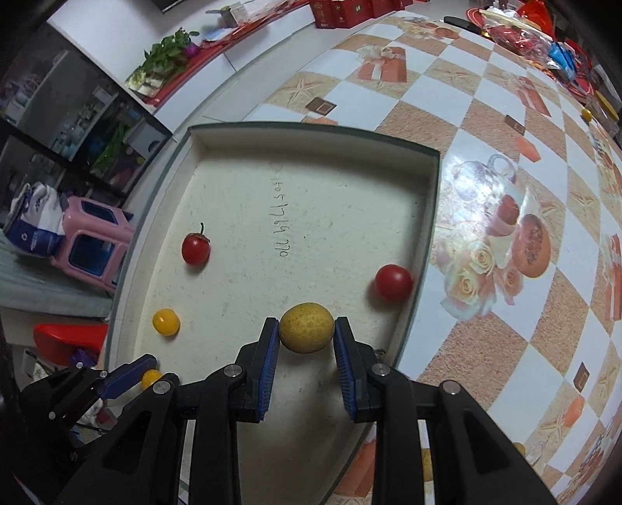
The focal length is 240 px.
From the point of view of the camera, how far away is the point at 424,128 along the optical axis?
162 mm

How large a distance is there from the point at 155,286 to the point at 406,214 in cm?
21.3

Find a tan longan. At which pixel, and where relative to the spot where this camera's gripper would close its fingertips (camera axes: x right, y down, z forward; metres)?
(306,328), offset (0.000, -0.007, -0.022)

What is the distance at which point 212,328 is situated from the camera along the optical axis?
0.161m

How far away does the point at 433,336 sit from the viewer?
0.422ft

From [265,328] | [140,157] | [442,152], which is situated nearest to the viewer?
[265,328]

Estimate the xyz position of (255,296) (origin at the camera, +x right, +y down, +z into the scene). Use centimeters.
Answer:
(-3.3, 2.1, 15.8)

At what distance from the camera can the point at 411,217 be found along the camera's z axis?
0.146 m

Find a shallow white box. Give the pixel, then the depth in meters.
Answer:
(311,129), 0.146 meters

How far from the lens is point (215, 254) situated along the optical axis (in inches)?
6.81

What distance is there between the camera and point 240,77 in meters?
1.139

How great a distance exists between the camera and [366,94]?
0.602 feet

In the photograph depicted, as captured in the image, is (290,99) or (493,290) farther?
(290,99)

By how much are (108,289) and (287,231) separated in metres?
1.240

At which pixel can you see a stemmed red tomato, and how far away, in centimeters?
[195, 248], 15.8 centimeters

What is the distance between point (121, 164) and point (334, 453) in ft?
4.924

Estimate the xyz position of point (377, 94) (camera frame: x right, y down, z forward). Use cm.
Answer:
(7.0, -16.5, 18.1)

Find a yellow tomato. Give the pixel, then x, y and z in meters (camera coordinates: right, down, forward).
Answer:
(165, 321), at (-0.105, 0.043, 0.155)

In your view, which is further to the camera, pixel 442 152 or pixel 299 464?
pixel 442 152

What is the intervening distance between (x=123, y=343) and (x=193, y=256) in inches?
4.73

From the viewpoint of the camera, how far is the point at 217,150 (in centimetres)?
19.7
